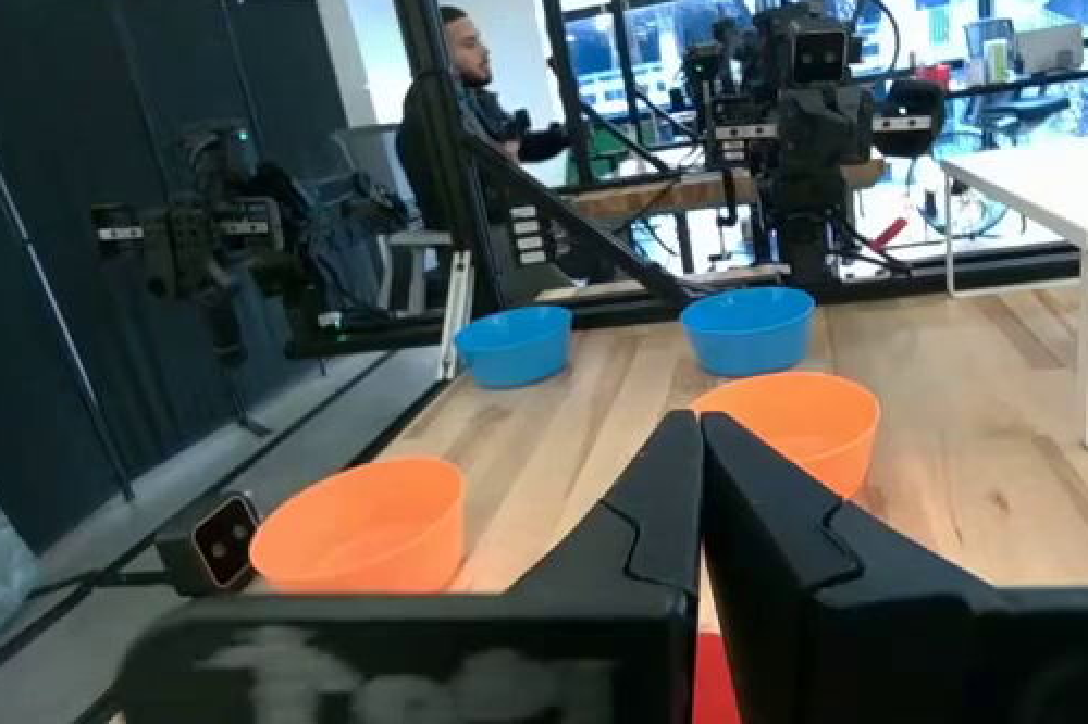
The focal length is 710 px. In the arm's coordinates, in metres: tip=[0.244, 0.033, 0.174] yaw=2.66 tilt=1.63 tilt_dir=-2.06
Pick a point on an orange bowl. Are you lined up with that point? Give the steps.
Orange bowl: at (366, 531)
Spot straight below the gripper: below the picture
Offset right in the picture ≈ -0.226 m
Offset up in the picture ≈ 0.292 m
Picture right, in the arm's axes = (cos(yaw), sin(yaw)) = (cos(2.66), sin(2.66)) = (-0.886, 0.463)
Picture up, in the arm's axes = (-sin(yaw), cos(yaw)) = (-0.463, -0.886)
Move = offset right · picture right + offset up · picture up = -0.226 · (-0.886, 0.463) + 0.292 · (-0.463, -0.886) = (0.065, -0.363) m
New position = tip + move = (0.244, 0.033) + (0.065, -0.363) = (0.309, -0.330) m
Distance to move = √(0.065² + (-0.363)²) = 0.369 m
Lined up (within 0.02 m)? 0.369 ≥ 0.02, so no
